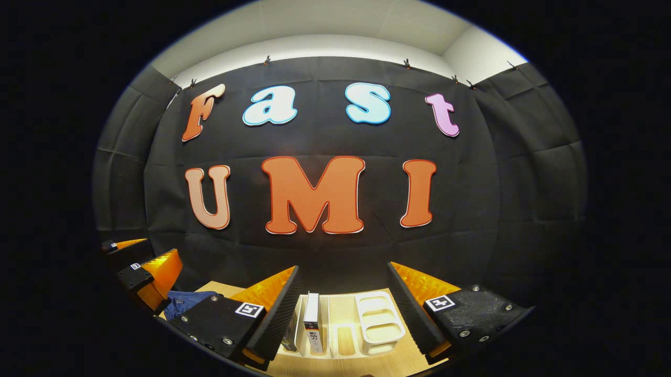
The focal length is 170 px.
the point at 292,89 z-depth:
57.4 centimeters.
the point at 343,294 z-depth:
65.7 centimeters.
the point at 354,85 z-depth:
59.3 centimeters.
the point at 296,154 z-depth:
56.8 centimeters.
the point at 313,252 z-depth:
60.5 centimeters.
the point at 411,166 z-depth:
58.8 centimeters.
